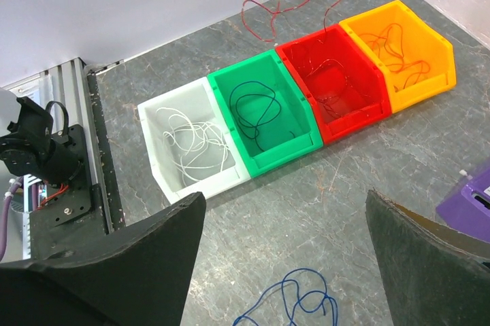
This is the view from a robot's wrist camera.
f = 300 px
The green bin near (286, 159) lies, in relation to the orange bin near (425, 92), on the left side of it in the image.
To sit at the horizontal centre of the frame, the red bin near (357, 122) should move left.
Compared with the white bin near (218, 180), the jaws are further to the right in the image.
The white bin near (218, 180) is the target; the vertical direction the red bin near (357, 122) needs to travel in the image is down.
